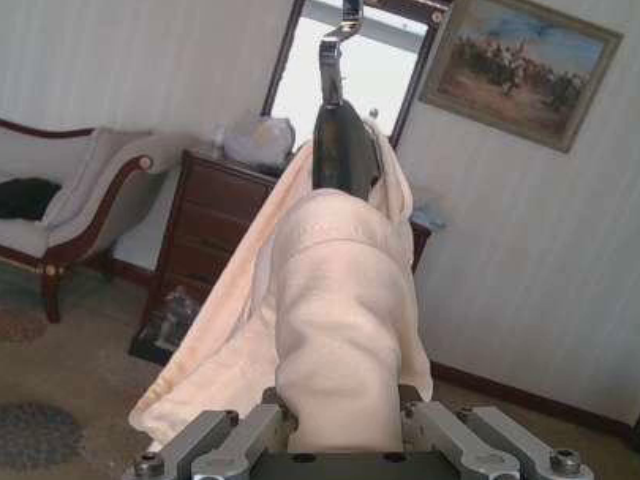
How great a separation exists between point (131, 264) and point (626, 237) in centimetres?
268.7

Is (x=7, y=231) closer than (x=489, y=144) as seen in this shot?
Yes

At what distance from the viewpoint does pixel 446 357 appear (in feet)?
11.605

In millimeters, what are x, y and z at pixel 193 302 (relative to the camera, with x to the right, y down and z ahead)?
(-594, 294, 2905)

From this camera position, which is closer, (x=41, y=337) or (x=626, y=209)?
(x=41, y=337)

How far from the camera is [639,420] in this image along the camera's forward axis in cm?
352.0

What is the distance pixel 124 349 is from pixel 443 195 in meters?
1.784

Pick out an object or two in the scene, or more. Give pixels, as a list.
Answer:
- clothes hanger (348, 152)

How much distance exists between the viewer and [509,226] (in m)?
3.347

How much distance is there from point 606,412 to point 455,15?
7.744ft

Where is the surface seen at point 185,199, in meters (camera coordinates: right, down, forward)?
(-0.619, -0.184, 2.862)

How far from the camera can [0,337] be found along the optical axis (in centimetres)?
249.4

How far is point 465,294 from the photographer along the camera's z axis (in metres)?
3.445

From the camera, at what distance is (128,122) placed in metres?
3.284

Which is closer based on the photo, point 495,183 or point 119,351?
point 119,351

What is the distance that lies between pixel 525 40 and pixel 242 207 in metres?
1.618

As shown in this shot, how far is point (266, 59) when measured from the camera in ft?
10.453

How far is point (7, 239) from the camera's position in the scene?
264.6 centimetres
